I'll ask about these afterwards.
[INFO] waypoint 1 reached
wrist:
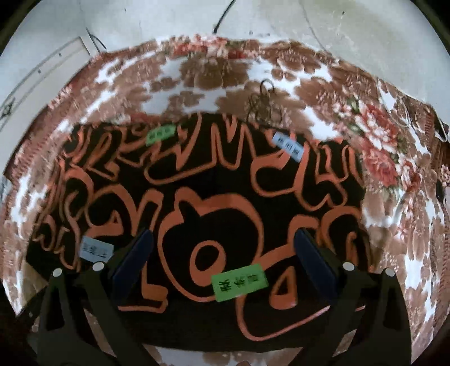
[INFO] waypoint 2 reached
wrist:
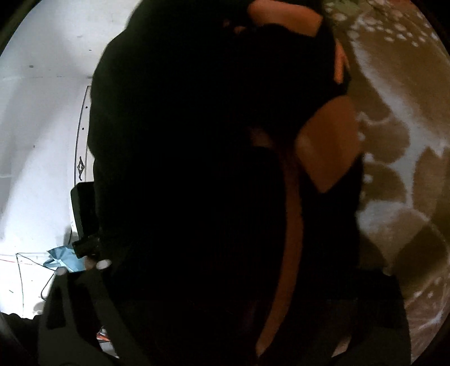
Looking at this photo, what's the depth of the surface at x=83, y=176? 85.7 cm.
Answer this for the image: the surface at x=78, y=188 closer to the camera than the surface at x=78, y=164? Yes.
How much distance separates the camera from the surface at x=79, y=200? 18.1 cm.
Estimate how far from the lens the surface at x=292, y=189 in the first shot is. 20.1 cm.
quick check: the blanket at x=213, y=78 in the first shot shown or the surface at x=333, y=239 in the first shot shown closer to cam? The surface at x=333, y=239 in the first shot shown.
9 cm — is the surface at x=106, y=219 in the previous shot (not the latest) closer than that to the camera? No.
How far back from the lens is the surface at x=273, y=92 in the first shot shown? 39.2 cm.
